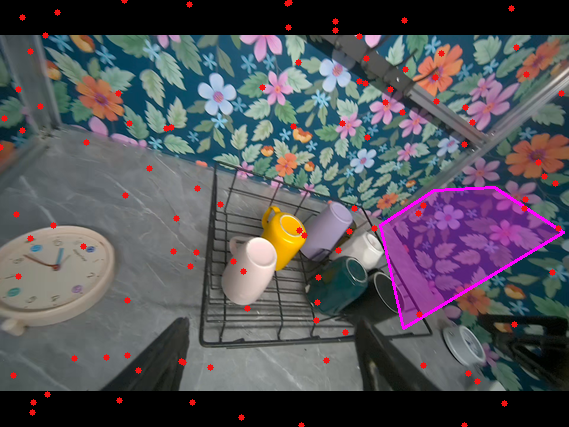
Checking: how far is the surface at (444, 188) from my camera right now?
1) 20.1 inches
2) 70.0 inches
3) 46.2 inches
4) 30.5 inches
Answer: 4)
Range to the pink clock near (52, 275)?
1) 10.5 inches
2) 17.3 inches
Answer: 1)
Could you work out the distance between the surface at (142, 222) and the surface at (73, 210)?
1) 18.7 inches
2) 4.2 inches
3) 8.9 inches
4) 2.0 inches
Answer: 2)
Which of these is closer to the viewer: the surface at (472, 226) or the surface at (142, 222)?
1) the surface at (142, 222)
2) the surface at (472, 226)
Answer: 1)
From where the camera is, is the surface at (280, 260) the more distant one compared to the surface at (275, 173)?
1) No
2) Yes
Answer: 1)
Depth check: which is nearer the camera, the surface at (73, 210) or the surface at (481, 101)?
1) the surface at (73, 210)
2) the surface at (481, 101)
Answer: 1)
